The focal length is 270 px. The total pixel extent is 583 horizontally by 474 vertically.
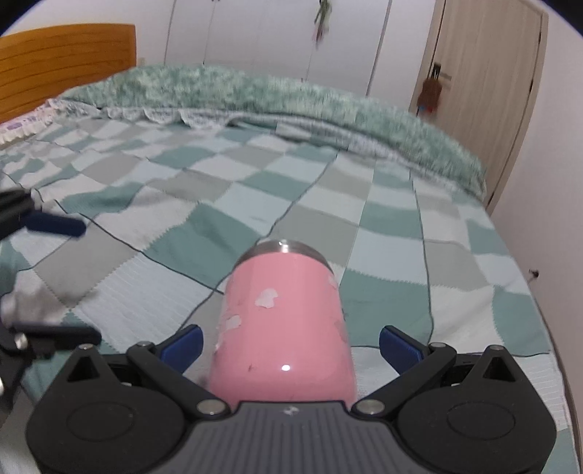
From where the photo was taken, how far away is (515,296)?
10.89 inches

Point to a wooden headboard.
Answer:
[66, 62]

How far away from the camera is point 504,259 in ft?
1.152

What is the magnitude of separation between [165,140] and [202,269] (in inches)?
18.38

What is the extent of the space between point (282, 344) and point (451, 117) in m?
2.002

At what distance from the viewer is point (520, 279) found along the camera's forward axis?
312 mm

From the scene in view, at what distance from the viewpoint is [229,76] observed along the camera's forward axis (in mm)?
801

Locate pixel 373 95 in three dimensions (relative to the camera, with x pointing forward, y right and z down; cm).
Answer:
(153.9, 53.4, -113.1)

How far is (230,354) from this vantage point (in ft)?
0.391

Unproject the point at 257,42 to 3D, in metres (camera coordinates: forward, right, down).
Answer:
(1.479, -0.276, -1.586)

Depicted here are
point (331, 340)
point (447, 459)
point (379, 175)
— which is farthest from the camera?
point (379, 175)

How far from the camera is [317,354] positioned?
0.385ft

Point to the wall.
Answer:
(547, 255)

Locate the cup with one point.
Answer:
[284, 328]

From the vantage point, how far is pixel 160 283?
0.742 feet

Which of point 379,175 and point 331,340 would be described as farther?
point 379,175

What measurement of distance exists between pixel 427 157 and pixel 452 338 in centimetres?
61.8

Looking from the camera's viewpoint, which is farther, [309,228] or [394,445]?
[309,228]

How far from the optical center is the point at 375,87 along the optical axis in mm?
1501

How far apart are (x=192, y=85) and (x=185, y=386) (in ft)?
3.535
